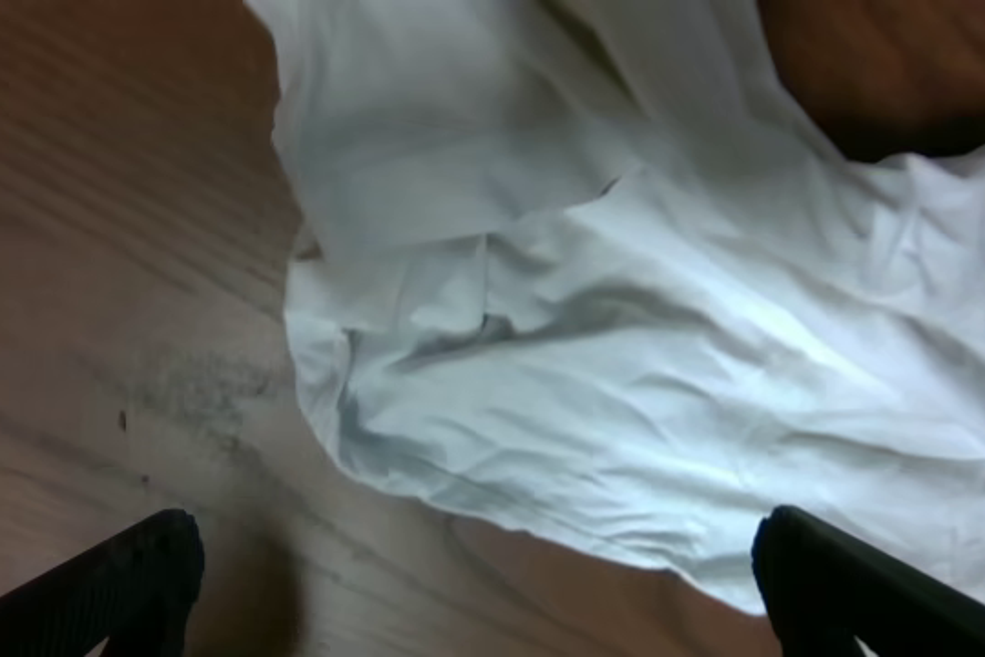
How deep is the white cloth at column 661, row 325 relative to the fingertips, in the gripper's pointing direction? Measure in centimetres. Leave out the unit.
13.2
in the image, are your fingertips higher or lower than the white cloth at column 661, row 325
lower
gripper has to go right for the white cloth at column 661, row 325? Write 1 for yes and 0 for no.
1
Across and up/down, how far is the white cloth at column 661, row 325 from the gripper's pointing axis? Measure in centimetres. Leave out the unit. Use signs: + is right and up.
(6.9, -2.5)
